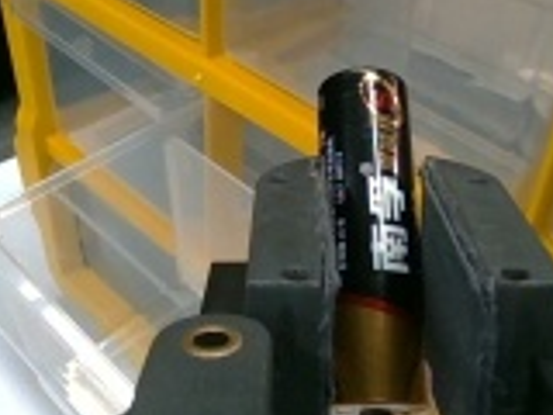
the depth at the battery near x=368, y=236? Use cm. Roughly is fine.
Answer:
10 cm
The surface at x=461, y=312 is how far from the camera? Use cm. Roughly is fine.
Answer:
8 cm
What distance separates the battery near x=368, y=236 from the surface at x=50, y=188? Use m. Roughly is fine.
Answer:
0.15 m
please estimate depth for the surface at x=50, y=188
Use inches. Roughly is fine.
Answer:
9 in
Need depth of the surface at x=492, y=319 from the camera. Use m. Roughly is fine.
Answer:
0.08 m
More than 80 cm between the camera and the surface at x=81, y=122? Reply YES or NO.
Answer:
NO
